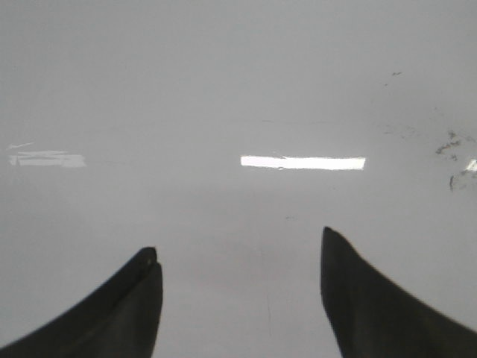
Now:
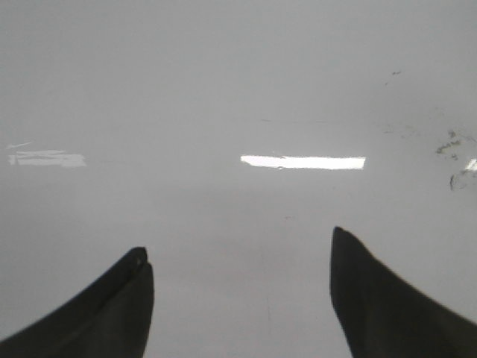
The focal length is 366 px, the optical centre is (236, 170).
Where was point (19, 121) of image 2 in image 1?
[19, 121]
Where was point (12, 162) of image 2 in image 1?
[13, 163]
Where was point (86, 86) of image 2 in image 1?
[87, 86]
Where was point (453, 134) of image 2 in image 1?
[453, 135]
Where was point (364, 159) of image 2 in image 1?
[364, 159]
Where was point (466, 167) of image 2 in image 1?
[466, 167]
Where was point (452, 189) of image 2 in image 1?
[452, 190]
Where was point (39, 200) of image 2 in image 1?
[40, 200]
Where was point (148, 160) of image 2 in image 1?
[149, 161]
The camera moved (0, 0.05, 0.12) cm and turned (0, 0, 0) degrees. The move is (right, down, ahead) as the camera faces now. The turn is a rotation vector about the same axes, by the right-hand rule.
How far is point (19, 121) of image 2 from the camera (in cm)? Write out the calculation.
In image 1: (19, 121)
Lens distortion: small
Without the rotation = (19, 121) rotated by (0, 0, 0) degrees = (19, 121)
Disparity in x = 19 - 19 = 0 px, too small to triangulate
Estimated depth ≈ 40.3 cm
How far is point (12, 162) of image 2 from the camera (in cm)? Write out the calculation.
In image 1: (13, 163)
Lens distortion: small
Without the rotation = (13, 163) rotated by (0, 0, 0) degrees = (13, 163)
Disparity in x = 13 - 12 = 1 px, too small to triangulate
Estimated depth ≈ 40.3 cm
